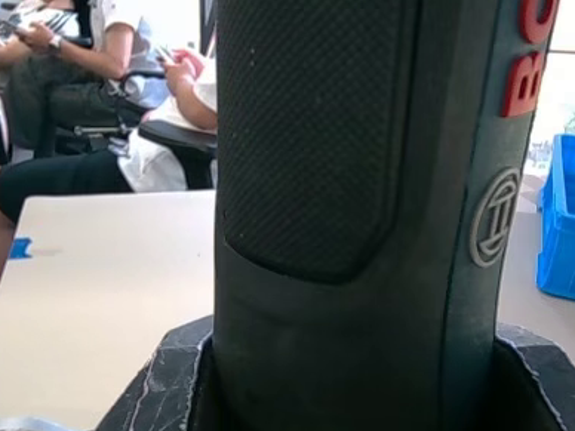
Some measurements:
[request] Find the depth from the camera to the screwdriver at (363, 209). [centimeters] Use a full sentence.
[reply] The camera sees the screwdriver at (363, 209) at a depth of 5.8 centimeters.
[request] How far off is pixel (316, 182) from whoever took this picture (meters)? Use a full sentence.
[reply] Pixel (316, 182) appears at a camera distance of 0.059 meters.
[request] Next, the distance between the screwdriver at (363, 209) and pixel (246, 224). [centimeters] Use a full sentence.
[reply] A string stretched from the screwdriver at (363, 209) to pixel (246, 224) would measure 1.4 centimeters.
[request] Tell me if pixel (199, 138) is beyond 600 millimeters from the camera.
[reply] Yes
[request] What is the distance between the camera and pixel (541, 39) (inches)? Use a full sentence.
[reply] From the lens, pixel (541, 39) is about 2.3 inches away.
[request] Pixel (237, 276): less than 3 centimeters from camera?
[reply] No
